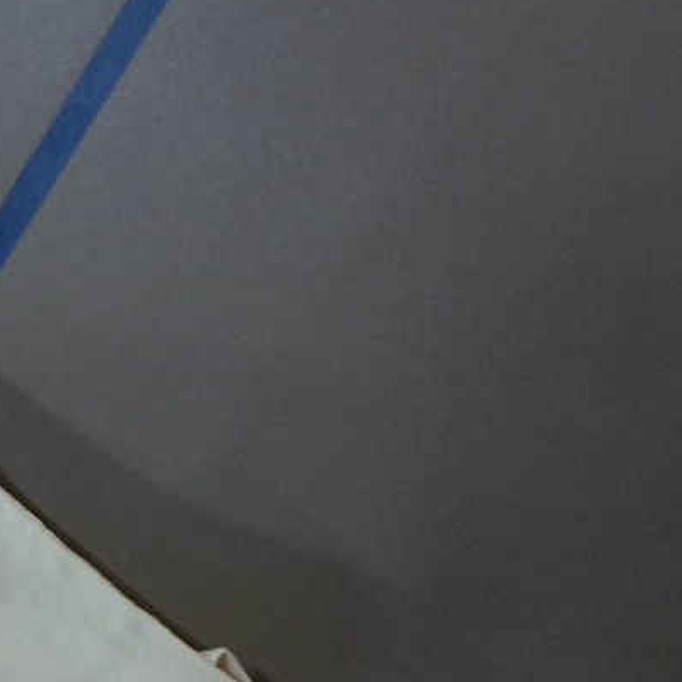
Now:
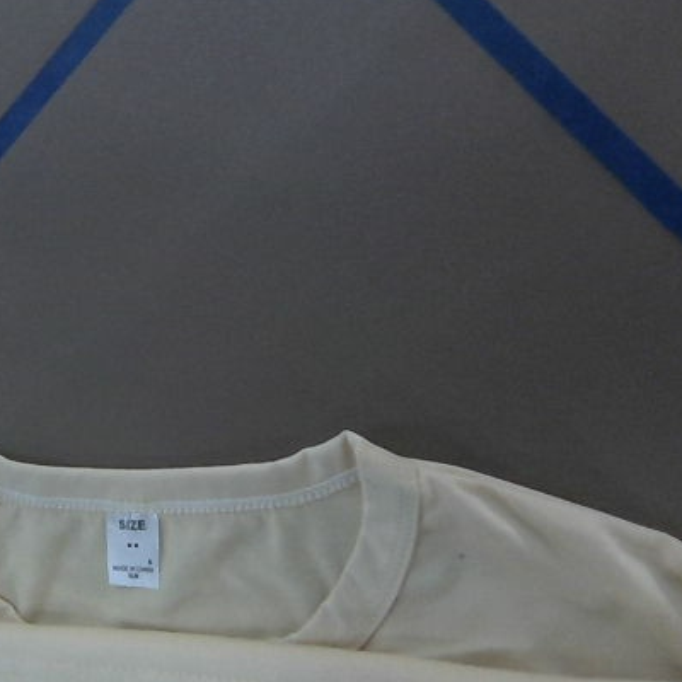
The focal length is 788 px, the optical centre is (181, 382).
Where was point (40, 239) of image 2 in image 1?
[100, 323]
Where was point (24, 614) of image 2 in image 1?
out of view
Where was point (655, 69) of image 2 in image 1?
out of view
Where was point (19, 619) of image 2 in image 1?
out of view
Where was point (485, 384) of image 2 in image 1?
out of view
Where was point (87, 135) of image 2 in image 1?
[145, 169]
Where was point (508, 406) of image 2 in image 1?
out of view
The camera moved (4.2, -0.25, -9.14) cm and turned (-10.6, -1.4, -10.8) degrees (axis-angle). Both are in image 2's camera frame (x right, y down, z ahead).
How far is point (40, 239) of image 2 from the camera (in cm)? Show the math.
Same point in image 1: (100, 323)
Lens distortion: small
Corrected for the turn = (100, 323) rotated by (10.6, 1.4, 10.8) degrees = (144, 161)
Shift in x = 144 - 40 = 104 px
Pixels from centre = 144 - 181 = -37 px
Depth = (focal length × move right - pixels from centre × move ahead) / shift = (788 × 4.2 - (-37) × (-9.14)) / 104 = (3309.6 - 338.18) / 104 = 2971.42 / 104 = 28.6 cm
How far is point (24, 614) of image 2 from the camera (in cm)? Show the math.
Same point in image 1: out of view, so can't triangulate
Depth ≈ 29.5 cm
